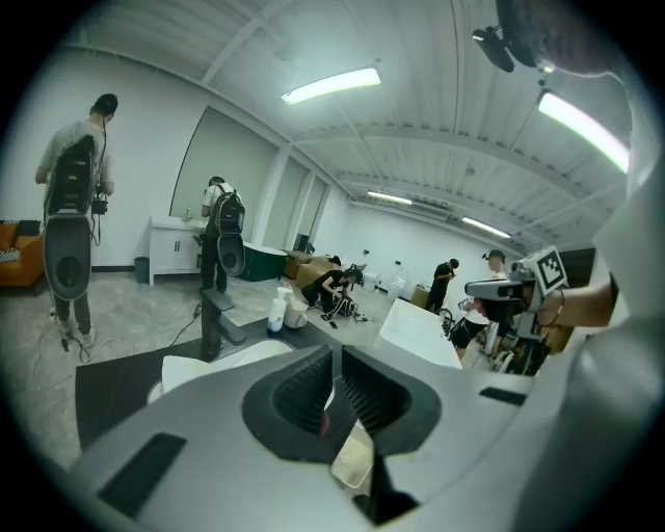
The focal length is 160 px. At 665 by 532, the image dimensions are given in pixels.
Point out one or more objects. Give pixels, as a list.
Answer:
- towels (182,373)
- basket (353,462)

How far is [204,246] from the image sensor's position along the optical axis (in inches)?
59.04

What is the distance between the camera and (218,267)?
5.800 feet

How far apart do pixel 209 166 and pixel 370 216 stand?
4.61m

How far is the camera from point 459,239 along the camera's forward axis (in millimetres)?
3813

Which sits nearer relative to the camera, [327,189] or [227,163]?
[227,163]

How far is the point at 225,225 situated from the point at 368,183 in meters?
3.40

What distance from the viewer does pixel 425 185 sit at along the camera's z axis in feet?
9.75

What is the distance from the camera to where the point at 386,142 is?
6.998ft

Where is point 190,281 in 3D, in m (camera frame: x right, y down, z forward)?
(-2.112, 0.204, 1.797)

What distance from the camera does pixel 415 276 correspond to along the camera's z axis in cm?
449.1

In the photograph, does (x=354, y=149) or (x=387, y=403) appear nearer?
(x=387, y=403)

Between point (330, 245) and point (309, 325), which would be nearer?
point (309, 325)

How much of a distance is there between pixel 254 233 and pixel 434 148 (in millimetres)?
3583

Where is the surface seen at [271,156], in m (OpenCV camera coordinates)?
(-1.329, -2.305, 2.723)

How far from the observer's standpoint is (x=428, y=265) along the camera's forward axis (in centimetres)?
429.1

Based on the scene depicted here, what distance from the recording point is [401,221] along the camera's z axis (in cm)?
466.2

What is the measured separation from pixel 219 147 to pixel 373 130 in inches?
97.39
